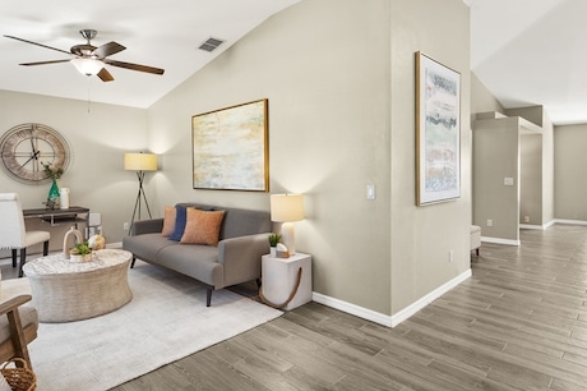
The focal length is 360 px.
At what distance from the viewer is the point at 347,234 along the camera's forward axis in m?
3.50

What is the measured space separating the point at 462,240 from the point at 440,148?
4.30ft

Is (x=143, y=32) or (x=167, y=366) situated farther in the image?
(x=143, y=32)

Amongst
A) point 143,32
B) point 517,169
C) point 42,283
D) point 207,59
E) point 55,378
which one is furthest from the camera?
point 517,169

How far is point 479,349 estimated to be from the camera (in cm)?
282

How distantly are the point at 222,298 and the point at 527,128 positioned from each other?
705cm

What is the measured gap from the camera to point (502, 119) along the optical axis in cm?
675

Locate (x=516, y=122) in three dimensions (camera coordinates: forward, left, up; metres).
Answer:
(6.59, -4.03, 1.35)

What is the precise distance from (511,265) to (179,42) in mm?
5473

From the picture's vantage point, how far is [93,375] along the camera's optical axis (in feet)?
7.88

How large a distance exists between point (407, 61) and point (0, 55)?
15.5 feet

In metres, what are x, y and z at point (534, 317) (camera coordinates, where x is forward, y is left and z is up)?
(3.42, -2.19, -1.10)

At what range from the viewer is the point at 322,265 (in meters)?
3.74

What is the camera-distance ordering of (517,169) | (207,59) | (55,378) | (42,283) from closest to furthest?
(55,378)
(42,283)
(207,59)
(517,169)

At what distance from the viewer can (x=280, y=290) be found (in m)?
3.59

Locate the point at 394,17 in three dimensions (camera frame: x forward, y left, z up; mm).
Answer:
(3095, -887, 1577)

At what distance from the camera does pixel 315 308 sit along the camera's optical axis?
3.63 meters

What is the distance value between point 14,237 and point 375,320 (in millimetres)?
4526

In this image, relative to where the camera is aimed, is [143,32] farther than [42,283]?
Yes

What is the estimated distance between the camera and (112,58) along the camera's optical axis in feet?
15.3

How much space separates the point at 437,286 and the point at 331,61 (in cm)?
260

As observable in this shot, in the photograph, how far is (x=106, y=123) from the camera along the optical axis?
6.16m

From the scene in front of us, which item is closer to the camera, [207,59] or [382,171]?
[382,171]
